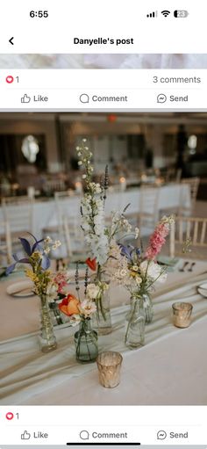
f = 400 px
| the tall glass vase at pixel <103, 309> major axis length | 0.15 m |
| larger camera distance the clear glass vase at pixel <46, 327> or the banquet chair at pixel <148, 208> | the banquet chair |
| the gold votive candle holder at pixel <109, 368> - width | 0.05 m |
